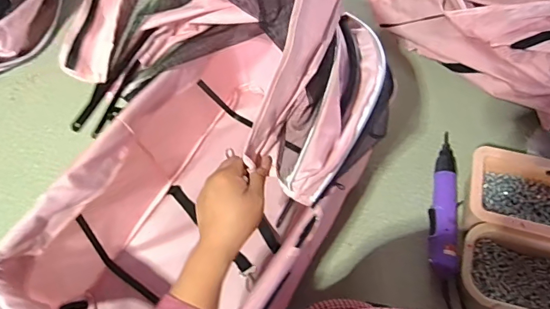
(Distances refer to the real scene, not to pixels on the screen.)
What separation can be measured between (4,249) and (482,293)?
69.2 centimetres

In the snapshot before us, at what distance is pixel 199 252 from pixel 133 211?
13.94 inches

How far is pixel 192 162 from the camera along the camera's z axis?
822mm

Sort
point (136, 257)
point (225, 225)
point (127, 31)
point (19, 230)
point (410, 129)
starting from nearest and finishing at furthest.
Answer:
point (225, 225) < point (19, 230) < point (127, 31) < point (136, 257) < point (410, 129)

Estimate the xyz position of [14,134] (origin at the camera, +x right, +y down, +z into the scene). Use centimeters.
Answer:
(-56.8, -4.3, 92.5)

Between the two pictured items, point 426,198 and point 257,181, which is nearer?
point 257,181

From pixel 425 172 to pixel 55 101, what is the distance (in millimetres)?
809

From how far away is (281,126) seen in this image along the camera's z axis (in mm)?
508

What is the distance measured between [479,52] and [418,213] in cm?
34.2

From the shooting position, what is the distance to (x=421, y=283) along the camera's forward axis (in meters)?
0.701

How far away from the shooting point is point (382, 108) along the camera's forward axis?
557 mm

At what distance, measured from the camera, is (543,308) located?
25.64 inches

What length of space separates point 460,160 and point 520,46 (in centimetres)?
23.8

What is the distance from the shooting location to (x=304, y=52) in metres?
0.486

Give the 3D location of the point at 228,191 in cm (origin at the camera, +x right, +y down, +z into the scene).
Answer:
(-5.1, 4.1, 46.5)

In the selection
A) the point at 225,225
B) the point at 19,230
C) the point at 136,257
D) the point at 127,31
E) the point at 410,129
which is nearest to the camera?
the point at 225,225

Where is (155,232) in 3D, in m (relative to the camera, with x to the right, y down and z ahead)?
(-0.214, 0.141, 0.757)

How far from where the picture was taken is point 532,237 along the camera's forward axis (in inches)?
26.00

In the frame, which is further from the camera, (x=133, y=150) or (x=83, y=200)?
(x=133, y=150)

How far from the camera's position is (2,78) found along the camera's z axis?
38.25 inches

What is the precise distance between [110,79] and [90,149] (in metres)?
0.112

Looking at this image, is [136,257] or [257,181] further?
[136,257]

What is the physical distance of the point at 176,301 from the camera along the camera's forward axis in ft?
1.407
